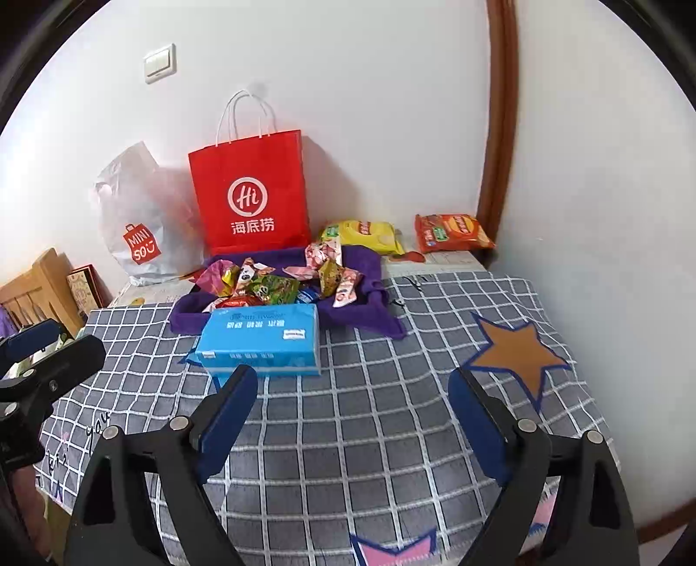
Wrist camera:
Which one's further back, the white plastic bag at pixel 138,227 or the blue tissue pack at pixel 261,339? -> the white plastic bag
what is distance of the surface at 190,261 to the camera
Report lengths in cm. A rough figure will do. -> approximately 53 centimetres
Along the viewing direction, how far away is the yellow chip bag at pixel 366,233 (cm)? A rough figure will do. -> approximately 59 centimetres
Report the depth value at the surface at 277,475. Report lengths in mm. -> approximately 220 millimetres
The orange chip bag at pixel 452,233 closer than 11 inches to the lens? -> nope
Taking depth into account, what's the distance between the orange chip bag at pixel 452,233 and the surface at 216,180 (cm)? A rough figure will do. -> approximately 54 centimetres
